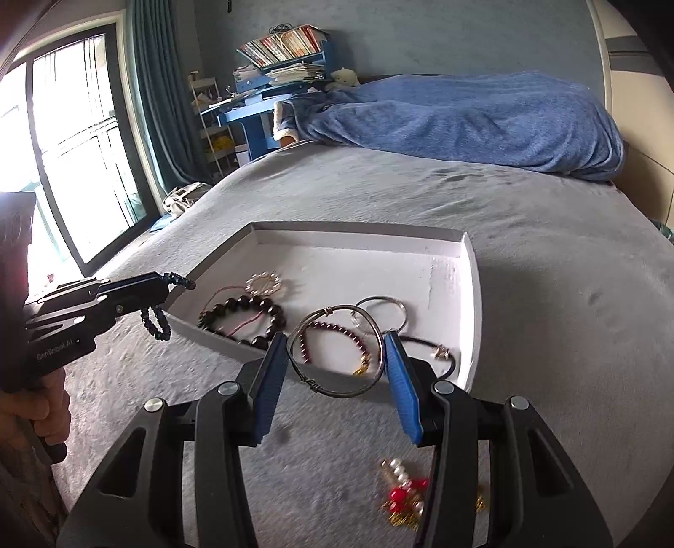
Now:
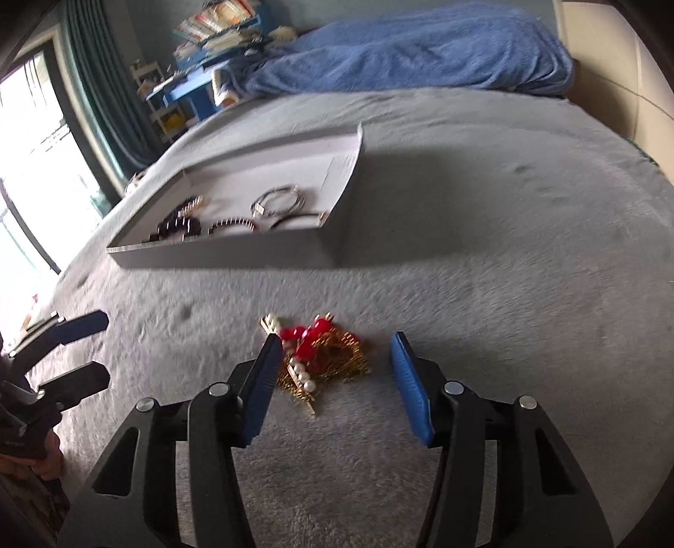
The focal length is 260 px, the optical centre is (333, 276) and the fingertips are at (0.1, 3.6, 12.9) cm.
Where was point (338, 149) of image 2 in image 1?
[435, 253]
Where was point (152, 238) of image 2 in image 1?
[217, 310]
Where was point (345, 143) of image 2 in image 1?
[443, 247]
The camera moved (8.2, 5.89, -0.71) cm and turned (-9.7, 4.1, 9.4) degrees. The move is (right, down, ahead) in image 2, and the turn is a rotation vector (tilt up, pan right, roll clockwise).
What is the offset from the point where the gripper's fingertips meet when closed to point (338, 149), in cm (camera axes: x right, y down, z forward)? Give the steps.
In image 1: (435, 253)
Lens distortion: too large to triangulate
Estimated depth ≈ 28.4 cm
Right of the camera ≈ 0.5 cm
Down from the camera ≈ -15.1 cm
From the fingertips = (right, down, depth) - fingertips = (0.5, -15.1, 28.4) - (0.1, 3.6, 12.9) = (0.4, -18.7, 15.5) cm
Between the fingers? no
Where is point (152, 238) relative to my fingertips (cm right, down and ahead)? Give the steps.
In image 1: (217, 310)
Lens distortion: too large to triangulate
Estimated depth ≈ 25.2 cm
Right of the camera ≈ -21.6 cm
Down from the camera ≈ -4.5 cm
From the fingertips = (right, down, depth) - fingertips = (-21.6, -4.5, 25.2) - (0.1, 3.6, 12.9) = (-21.7, -8.1, 12.3) cm
Between the fingers? no
